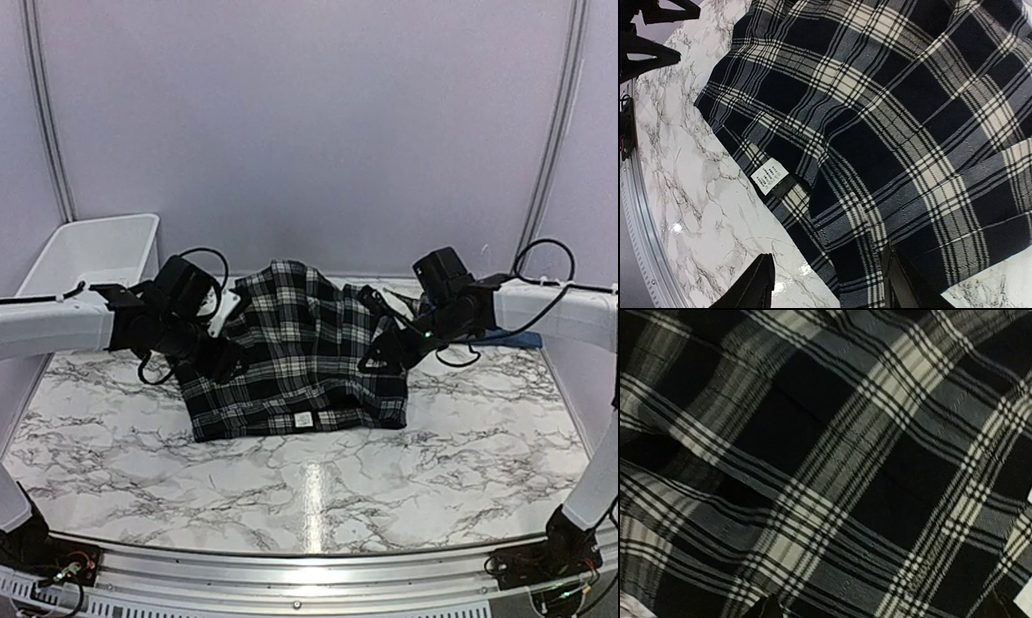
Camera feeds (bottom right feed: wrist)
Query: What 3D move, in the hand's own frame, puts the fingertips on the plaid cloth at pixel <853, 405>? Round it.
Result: Left: 2 centimeters, up: 1 centimeter, forward: 14 centimeters.
